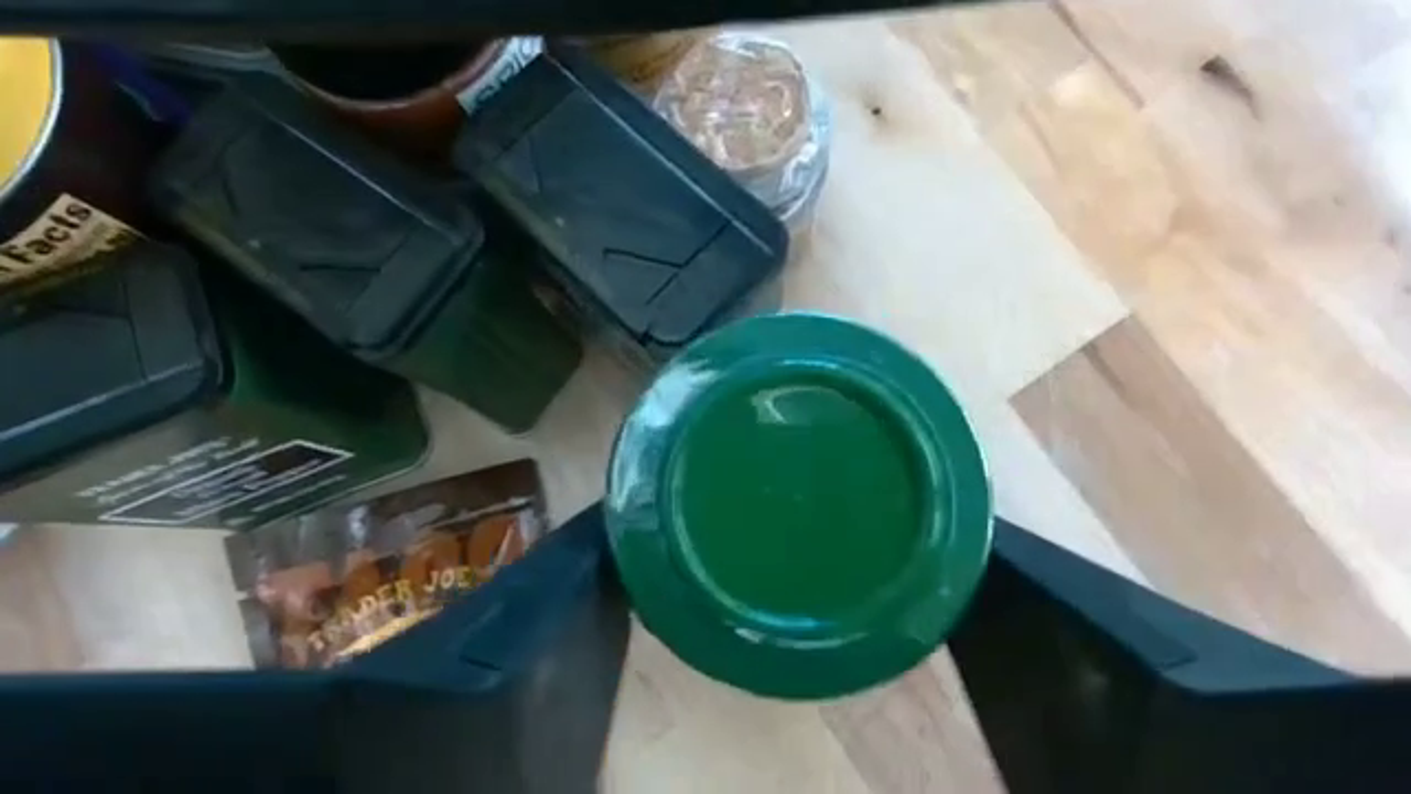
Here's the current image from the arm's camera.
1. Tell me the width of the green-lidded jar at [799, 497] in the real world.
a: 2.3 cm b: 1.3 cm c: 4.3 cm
c
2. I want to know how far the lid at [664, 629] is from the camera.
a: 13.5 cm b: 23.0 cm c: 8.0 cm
c
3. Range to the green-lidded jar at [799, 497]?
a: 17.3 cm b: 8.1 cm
b
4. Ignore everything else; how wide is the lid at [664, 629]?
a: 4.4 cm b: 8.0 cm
a
